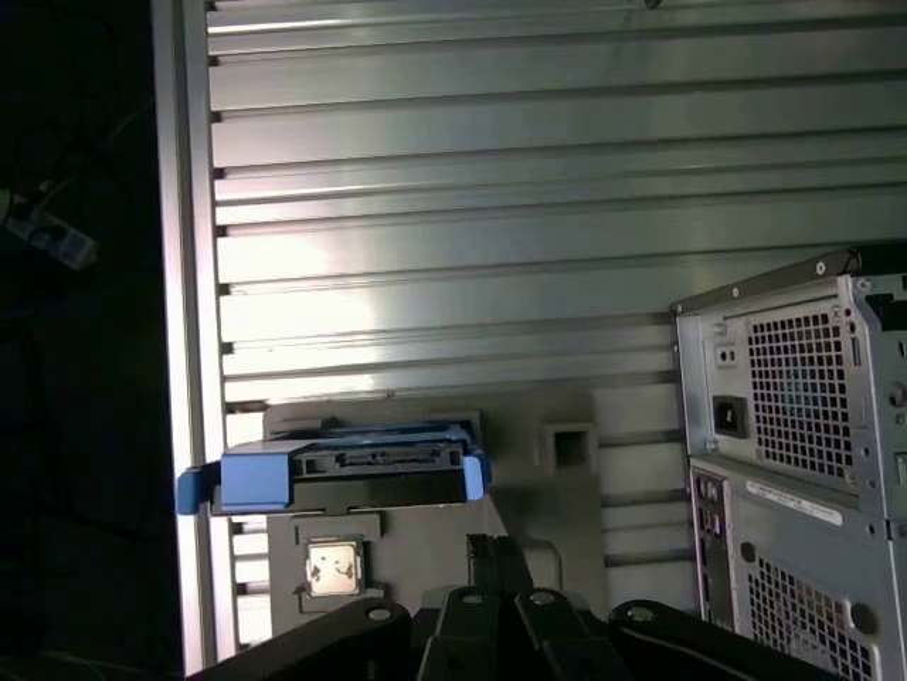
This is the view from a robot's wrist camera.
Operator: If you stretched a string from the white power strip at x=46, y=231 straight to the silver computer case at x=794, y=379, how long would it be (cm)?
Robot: 140.4 centimeters.
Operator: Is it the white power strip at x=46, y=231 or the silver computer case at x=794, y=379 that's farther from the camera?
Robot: The white power strip.
